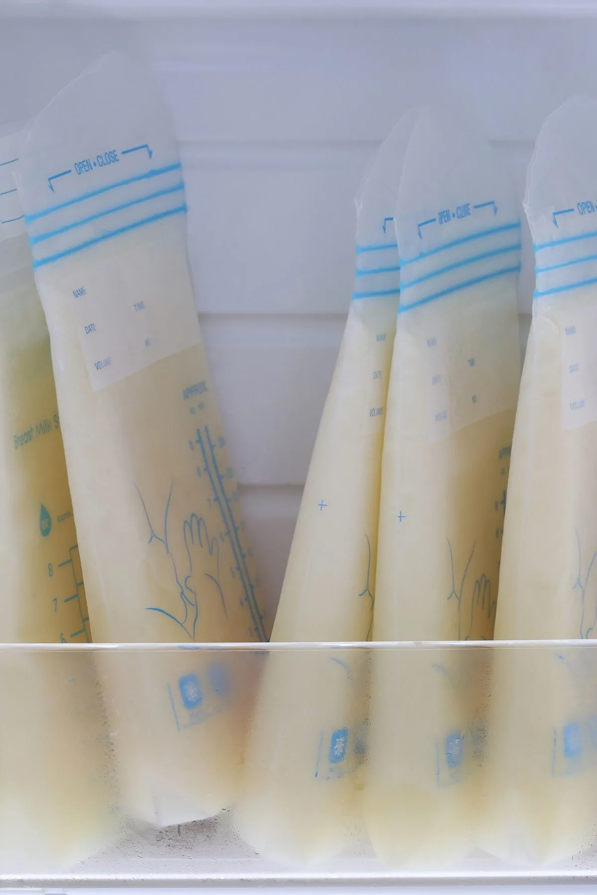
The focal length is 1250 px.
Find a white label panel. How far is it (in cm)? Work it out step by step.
Location: (133, 310)
Edges: (89, 372), (182, 243)
Size in pixels = √((182 - 89)² + (372 - 243)²) = 159 px
Actual size ≈ 4.0 cm
Depth = focal length · actual size / size in pixels = 1250 · 4.0 / 159 = 31.4 cm
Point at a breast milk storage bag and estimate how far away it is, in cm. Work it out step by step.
Location: (142, 436)
Edges: (94, 65), (196, 817)
Size in pixels = √((196 - 94)² + (817 - 65)²) = 759 px
Actual size ≈ 18.5 cm
Depth = focal length · actual size / size in pixels = 1250 · 18.5 / 759 = 30.5 cm
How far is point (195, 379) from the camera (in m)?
0.34
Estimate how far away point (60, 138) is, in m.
0.29
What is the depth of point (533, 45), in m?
0.34
